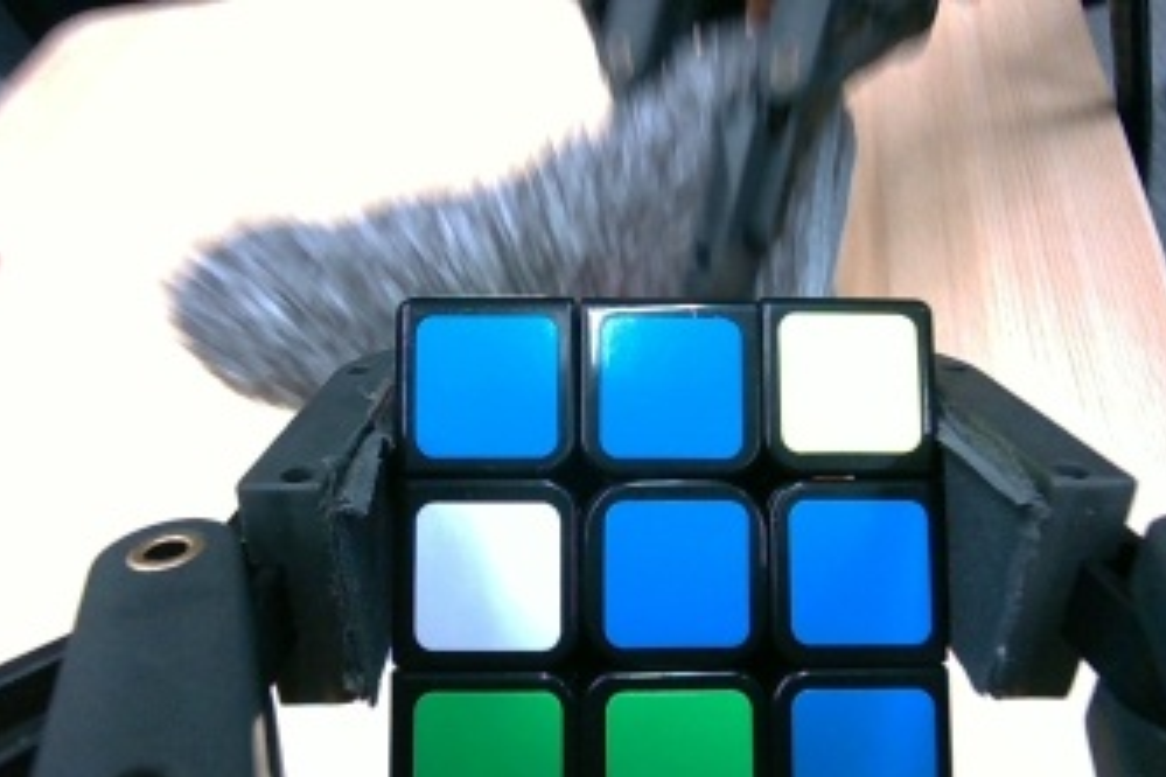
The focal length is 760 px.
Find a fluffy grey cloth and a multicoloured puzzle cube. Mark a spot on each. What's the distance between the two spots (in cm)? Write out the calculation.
Fluffy grey cloth: at (575, 232), depth: about 13.6 cm
Multicoloured puzzle cube: at (667, 624), depth: about 8.0 cm
Offset across the image: about 5.6 cm
Depth offset = 13.6 - 8.0 = 5.6 cm
Total distance = sqrt(offset across the image^2 + depth offset^2) = sqrt(5.6^2 + 5.6^2) = 7.9 cm
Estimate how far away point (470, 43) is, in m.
0.397
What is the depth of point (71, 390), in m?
0.306
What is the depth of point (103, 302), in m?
0.335
